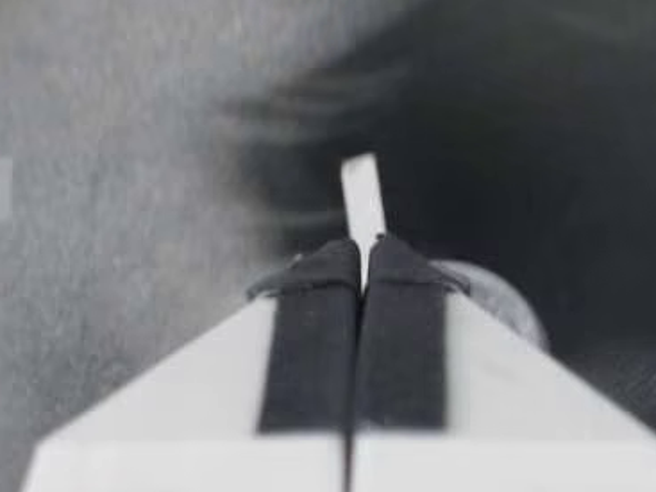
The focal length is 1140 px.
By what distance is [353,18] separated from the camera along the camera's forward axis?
34.1 centimetres

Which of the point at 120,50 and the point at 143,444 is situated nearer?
the point at 143,444

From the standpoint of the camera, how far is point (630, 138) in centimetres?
30.7

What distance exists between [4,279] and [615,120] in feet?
0.569

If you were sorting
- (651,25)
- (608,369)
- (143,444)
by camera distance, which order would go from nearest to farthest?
(143,444) < (608,369) < (651,25)

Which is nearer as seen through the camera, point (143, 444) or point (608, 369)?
point (143, 444)

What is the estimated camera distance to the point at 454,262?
297 millimetres

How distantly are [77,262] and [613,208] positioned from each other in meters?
0.146

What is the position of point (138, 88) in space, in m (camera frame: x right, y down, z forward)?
(-0.056, -0.047, 0.341)

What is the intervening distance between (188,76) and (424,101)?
0.071m

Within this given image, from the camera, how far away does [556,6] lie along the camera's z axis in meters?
0.332

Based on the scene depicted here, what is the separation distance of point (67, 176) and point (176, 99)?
0.127ft

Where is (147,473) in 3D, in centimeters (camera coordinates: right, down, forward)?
(-1.1, 1.4, 7.0)

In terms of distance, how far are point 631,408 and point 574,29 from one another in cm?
11.5

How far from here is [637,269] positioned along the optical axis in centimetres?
28.9

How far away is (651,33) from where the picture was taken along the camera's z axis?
0.322 m

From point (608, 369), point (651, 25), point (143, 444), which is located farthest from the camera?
point (651, 25)

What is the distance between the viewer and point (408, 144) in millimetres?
317

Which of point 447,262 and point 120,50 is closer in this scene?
point 447,262

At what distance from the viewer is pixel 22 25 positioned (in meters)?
0.359

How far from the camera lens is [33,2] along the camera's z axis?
0.363m

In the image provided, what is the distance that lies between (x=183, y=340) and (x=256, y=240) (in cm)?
3.4

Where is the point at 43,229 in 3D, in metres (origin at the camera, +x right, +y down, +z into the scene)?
(-0.080, -0.004, 0.322)
